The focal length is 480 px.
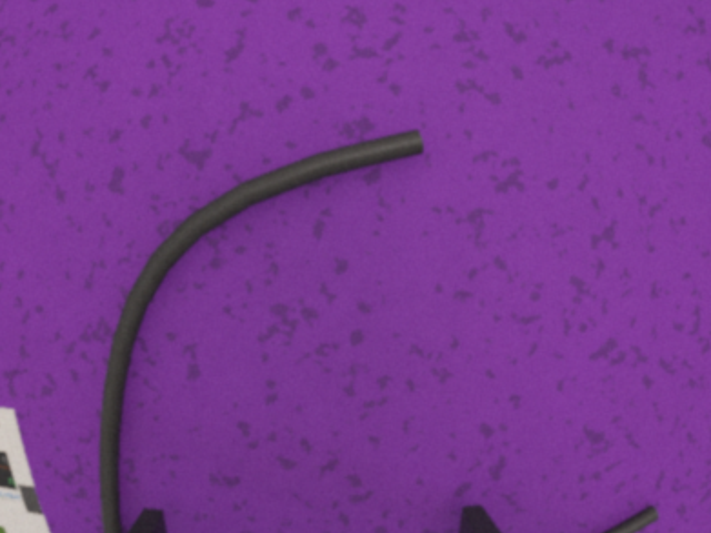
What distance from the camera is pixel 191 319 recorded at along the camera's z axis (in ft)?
0.415

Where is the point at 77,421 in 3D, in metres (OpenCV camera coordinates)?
(-0.088, 0.049, 0.128)

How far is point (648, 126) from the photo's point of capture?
0.126m

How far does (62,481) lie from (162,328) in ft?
0.235

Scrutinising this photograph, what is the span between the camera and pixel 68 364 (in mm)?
126

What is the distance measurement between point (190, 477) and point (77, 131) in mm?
111

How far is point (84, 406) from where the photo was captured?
0.418ft

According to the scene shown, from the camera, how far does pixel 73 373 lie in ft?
0.415

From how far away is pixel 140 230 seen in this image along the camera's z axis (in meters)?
0.124

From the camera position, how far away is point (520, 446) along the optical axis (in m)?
0.133

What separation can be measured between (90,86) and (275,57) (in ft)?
0.186

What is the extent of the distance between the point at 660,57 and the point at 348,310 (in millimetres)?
130

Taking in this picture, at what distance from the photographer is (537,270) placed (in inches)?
5.05

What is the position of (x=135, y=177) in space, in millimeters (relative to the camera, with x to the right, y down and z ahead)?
(-61, -26, 122)

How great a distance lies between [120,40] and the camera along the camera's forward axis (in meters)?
0.119

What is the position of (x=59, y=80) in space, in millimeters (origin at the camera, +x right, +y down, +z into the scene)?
(-89, -58, 119)

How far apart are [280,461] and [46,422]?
8.0 cm
